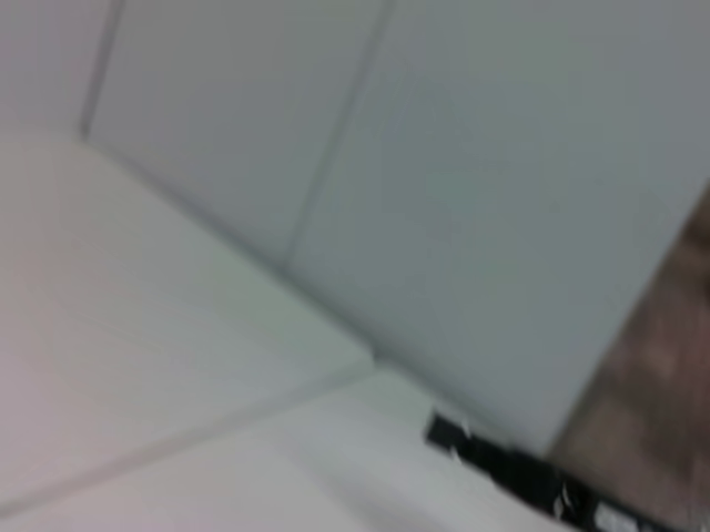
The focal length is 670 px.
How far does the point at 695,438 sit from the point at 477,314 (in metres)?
2.627

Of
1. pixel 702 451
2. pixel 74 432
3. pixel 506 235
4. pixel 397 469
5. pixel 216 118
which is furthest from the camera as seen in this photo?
pixel 702 451

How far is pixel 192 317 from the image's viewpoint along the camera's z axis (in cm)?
65.8

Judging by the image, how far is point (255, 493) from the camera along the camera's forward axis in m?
0.478

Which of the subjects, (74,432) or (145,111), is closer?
(74,432)

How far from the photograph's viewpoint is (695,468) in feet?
8.683

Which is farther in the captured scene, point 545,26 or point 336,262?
point 336,262

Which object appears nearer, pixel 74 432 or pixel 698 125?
pixel 74 432

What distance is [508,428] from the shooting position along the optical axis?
2.446 feet

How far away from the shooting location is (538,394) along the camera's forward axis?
72.3cm

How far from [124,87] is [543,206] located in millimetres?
624

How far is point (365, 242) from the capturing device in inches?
31.83

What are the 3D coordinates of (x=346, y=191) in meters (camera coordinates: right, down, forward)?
(-0.001, -0.094, 0.813)

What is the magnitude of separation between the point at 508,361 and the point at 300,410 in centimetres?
26.1

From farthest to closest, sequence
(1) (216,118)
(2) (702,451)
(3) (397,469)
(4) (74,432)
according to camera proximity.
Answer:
(2) (702,451), (1) (216,118), (3) (397,469), (4) (74,432)

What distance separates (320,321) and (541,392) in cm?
25.2

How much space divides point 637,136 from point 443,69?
0.692ft

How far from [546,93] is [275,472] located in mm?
447

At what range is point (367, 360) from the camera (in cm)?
72.8

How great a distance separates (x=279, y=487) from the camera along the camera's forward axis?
494 millimetres

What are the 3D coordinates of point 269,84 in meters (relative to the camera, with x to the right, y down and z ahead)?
(-0.098, -0.232, 0.851)

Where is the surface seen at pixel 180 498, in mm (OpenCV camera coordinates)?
(-109, 150, 446)

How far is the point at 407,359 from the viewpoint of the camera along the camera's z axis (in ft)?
2.619
